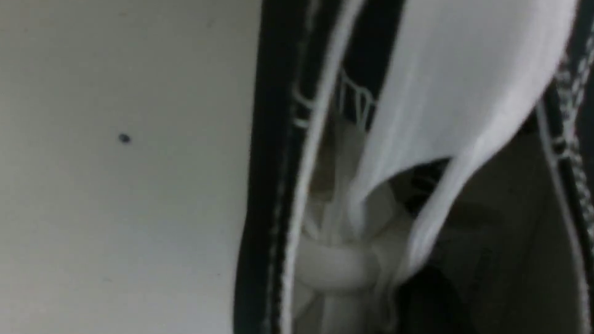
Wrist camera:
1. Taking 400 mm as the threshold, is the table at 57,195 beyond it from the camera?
no
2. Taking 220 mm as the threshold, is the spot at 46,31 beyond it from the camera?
no
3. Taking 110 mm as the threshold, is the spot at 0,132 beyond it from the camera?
yes
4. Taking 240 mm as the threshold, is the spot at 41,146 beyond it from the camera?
no
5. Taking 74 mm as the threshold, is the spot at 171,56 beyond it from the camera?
yes
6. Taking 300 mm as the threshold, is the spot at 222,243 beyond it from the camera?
no
